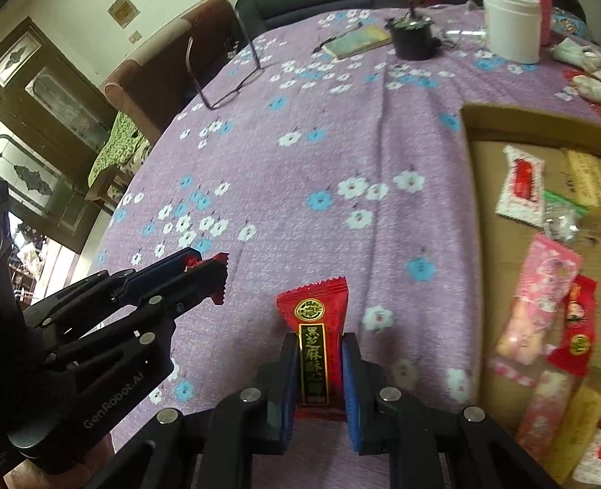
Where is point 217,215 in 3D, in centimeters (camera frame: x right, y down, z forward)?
(-8.9, -3.2, 28.6)

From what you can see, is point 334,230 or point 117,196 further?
point 117,196

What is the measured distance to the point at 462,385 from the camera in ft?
0.422

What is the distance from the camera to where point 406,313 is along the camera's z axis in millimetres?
166

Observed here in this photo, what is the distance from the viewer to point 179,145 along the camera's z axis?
16.01 inches

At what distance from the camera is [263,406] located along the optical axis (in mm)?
73

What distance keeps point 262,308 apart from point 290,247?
5.5 centimetres

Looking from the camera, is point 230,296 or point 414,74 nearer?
point 230,296

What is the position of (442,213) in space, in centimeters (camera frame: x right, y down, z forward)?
(10.6, -2.5, 18.6)

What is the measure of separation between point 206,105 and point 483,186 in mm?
431

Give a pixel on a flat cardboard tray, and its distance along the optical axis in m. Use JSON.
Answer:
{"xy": [479, 255], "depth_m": 0.150}

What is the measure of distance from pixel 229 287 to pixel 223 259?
90 millimetres

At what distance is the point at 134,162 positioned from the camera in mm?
1559

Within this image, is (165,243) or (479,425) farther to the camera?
(165,243)

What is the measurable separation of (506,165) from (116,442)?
0.496m

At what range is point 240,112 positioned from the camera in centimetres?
37.5

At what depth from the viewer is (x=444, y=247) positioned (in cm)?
17.5

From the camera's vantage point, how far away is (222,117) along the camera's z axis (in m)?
0.391

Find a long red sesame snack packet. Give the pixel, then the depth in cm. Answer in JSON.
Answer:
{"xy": [316, 344], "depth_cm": 10.9}
